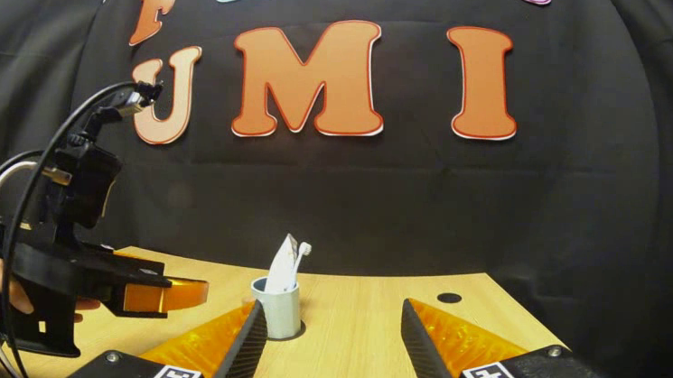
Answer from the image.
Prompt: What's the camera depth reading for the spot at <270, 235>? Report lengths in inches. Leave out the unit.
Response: 27.1

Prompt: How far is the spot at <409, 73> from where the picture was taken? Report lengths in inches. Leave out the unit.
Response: 21.7

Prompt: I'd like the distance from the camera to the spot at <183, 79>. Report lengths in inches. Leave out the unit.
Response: 26.0

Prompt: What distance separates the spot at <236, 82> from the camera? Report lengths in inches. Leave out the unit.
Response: 24.9

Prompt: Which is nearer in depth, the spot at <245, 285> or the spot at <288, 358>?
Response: spot at <288, 358>

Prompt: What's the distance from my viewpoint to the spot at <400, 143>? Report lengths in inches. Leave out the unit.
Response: 23.1

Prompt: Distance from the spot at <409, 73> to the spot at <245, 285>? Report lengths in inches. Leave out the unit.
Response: 25.1

